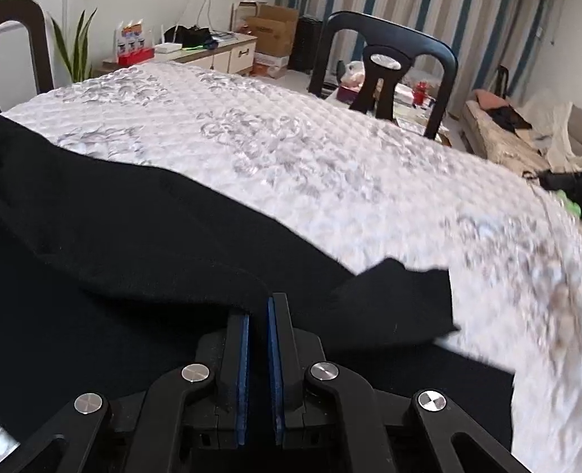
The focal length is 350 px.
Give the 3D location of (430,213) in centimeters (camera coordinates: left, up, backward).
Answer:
(-15.8, 2.4, -37.1)

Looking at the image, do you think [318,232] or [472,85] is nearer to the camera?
[318,232]

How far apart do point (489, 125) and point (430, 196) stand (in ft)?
8.370

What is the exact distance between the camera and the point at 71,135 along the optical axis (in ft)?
1.118

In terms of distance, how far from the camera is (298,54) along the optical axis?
3451 mm

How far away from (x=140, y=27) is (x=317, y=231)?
188.7 centimetres

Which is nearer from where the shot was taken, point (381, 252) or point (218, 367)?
point (218, 367)

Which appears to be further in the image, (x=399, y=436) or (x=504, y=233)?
(x=504, y=233)

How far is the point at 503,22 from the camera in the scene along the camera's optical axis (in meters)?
2.900

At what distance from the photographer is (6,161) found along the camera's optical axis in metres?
0.170

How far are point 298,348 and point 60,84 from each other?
1.869 metres

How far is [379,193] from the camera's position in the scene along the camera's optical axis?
38.0cm

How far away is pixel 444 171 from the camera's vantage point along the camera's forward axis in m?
0.470

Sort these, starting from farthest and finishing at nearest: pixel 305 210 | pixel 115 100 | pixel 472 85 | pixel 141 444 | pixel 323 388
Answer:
pixel 472 85 → pixel 115 100 → pixel 305 210 → pixel 323 388 → pixel 141 444

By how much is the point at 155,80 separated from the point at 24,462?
2.026 feet

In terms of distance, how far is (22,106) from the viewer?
14.82 inches

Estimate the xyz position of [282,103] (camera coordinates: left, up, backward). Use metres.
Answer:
(0.011, 0.218, -0.544)

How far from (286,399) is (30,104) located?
1.779 feet

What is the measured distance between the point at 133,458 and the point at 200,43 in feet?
7.838

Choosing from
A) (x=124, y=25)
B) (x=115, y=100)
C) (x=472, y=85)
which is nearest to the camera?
(x=115, y=100)

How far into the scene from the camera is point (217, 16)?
2.531m

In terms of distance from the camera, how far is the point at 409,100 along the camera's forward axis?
1.805 m

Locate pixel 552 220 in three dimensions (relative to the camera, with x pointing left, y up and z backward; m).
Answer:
(-0.353, 0.016, -0.369)
